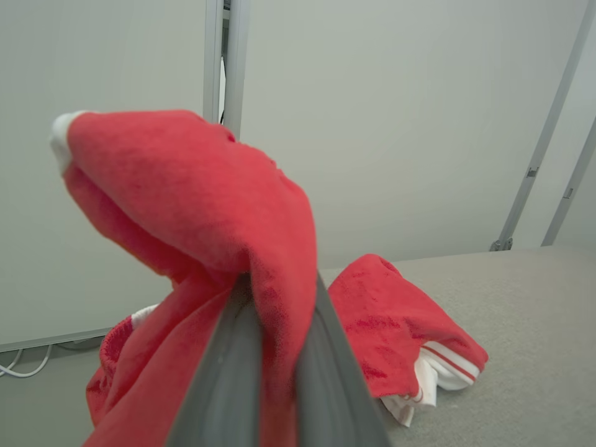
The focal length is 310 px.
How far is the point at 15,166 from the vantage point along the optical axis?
1.570 ft

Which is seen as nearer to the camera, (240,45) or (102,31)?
(102,31)

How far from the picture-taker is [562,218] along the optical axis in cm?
109.0

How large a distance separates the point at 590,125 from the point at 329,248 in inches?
37.22

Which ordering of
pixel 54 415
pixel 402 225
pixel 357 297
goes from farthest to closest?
pixel 402 225 → pixel 54 415 → pixel 357 297

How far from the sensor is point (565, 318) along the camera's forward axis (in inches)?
16.60

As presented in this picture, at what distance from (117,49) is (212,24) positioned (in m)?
0.17

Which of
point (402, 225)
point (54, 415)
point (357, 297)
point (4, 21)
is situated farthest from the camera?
point (402, 225)

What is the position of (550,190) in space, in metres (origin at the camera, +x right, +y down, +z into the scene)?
(0.904, -0.117, 1.103)

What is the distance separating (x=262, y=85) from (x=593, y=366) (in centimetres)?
65.7

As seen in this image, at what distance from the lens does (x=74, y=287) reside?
1.975ft

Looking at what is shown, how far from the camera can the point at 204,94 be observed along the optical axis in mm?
570

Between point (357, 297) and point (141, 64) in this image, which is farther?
point (141, 64)

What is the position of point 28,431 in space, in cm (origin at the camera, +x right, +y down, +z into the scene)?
(-50.0, 38.9, 51.1)

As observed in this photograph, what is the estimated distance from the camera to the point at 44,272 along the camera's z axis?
56.5cm

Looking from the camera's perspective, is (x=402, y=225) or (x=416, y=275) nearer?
(x=416, y=275)

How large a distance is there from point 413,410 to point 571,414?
156mm

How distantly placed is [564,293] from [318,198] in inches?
19.74

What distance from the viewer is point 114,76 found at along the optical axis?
494mm

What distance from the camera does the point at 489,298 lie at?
0.45 meters

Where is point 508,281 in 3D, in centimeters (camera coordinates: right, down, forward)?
(34.2, 9.5, 50.6)

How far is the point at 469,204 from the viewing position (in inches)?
41.31

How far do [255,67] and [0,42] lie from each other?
409mm
